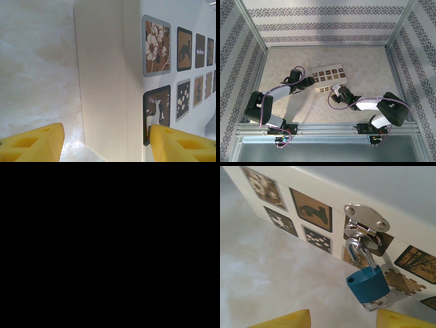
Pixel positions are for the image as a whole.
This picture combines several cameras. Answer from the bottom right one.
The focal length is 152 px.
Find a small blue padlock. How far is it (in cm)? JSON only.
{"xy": [368, 284], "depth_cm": 9.9}
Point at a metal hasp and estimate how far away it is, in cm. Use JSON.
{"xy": [367, 217], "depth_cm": 6.8}
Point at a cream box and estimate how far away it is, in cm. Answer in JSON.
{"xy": [338, 202], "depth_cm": 7.1}
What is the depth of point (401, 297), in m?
0.128
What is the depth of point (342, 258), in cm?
13.5
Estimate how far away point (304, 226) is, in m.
0.120
